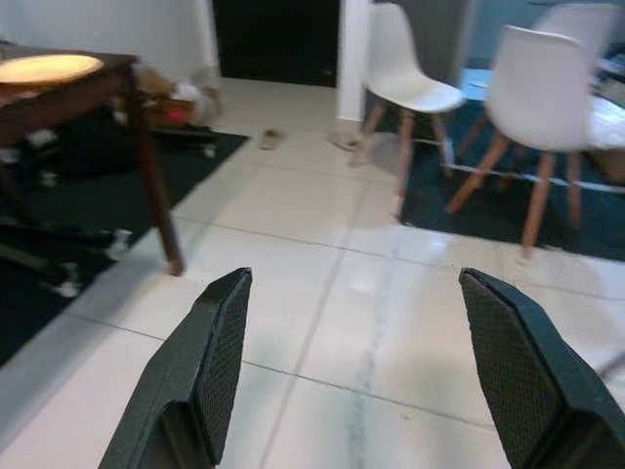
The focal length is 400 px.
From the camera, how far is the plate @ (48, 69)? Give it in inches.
32.4 in
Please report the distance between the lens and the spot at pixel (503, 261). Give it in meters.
1.325 m
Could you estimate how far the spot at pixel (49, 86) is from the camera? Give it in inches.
29.7 in
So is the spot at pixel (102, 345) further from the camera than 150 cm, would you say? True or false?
False
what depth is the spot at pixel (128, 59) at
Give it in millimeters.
910 mm
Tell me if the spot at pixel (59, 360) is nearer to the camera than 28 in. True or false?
False
